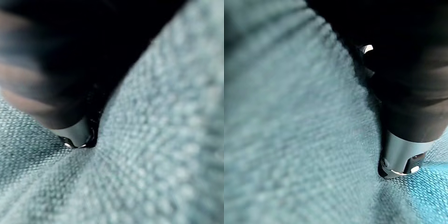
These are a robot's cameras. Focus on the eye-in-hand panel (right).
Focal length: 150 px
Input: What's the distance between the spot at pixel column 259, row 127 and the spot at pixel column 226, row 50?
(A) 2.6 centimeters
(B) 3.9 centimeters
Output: (B)
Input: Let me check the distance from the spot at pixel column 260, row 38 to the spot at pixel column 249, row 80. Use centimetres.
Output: 2.6 centimeters.
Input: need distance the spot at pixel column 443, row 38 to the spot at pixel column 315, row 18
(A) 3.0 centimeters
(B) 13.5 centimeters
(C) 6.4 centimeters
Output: (C)
